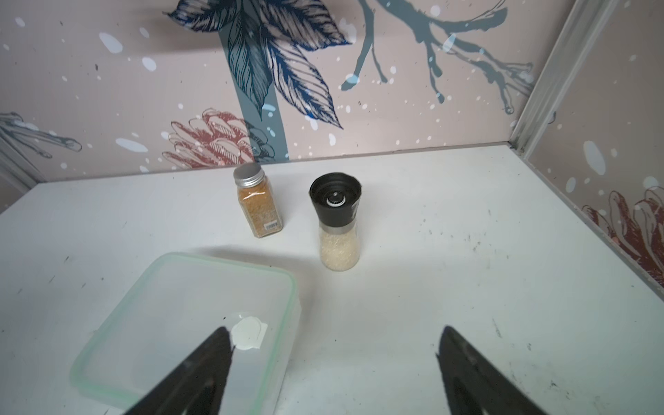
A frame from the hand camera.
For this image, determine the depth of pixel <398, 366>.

about 10.8 in

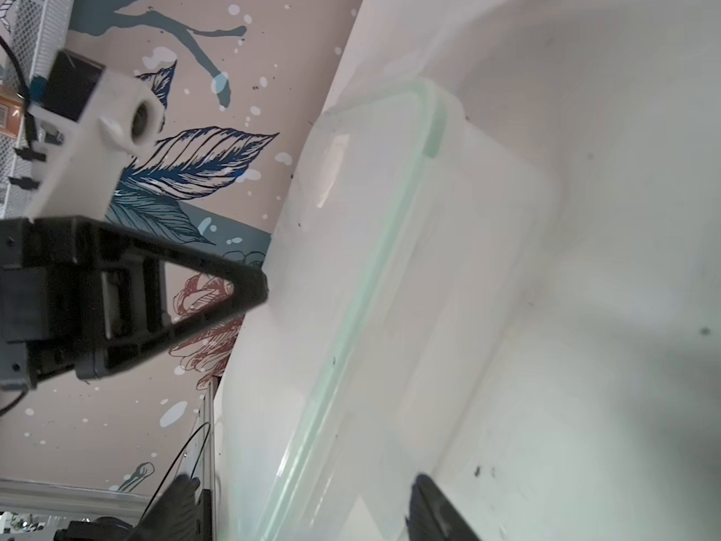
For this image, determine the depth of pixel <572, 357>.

about 5.5 in

